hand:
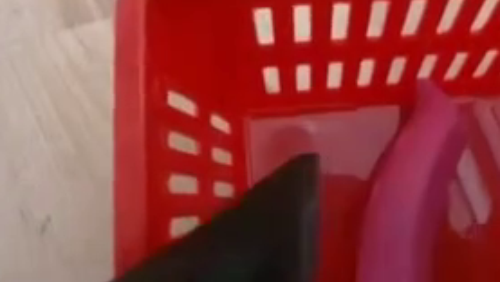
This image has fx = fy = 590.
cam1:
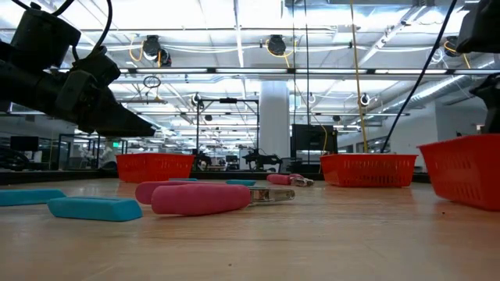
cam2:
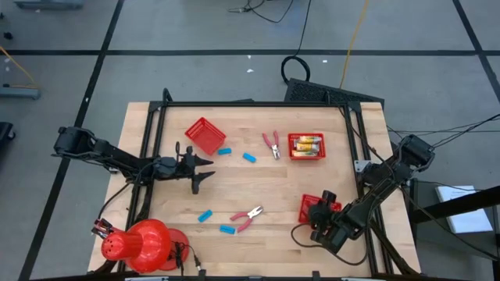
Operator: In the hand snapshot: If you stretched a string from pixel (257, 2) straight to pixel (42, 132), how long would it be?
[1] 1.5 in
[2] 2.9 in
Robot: [2] 2.9 in
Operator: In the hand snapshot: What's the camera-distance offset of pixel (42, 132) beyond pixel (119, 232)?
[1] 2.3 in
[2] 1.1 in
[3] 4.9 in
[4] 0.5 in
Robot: [1] 2.3 in
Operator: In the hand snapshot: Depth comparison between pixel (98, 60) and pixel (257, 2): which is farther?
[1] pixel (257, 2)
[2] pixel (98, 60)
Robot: [2] pixel (98, 60)
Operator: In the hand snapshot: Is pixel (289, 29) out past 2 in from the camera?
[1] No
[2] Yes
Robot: [2] Yes
